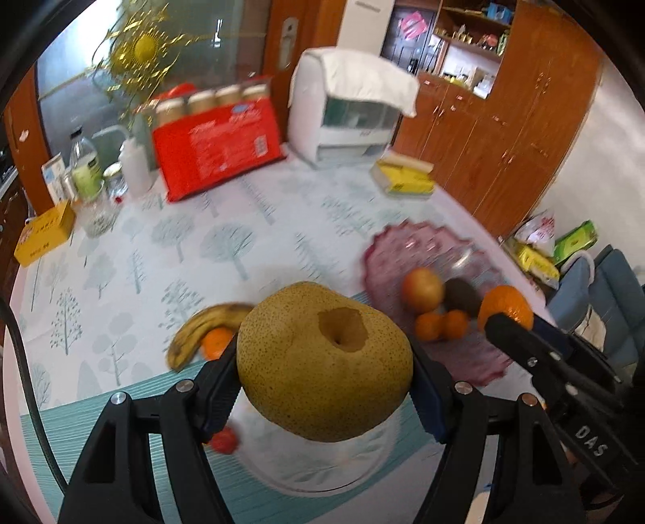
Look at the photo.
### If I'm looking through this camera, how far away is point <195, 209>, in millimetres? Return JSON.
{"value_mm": 415}

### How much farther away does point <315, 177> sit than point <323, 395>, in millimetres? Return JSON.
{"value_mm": 461}

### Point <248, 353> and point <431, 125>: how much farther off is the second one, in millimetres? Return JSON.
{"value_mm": 1578}

